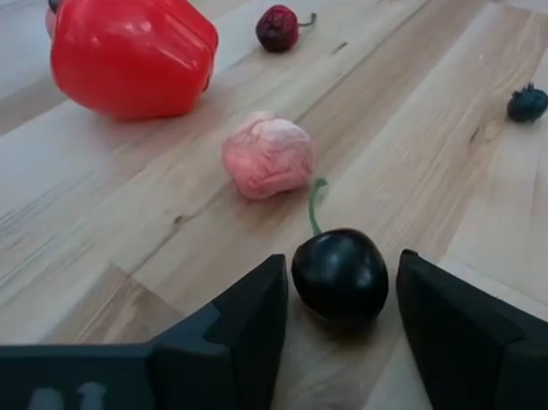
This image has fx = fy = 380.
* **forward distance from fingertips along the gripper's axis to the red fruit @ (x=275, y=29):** 12 centimetres
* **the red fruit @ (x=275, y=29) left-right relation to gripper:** left
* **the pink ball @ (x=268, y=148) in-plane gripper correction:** 2 centimetres to the left and 3 centimetres up
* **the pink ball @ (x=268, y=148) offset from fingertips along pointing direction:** 2 centimetres
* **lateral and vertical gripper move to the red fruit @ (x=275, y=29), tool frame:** 3 centimetres to the left and 8 centimetres up
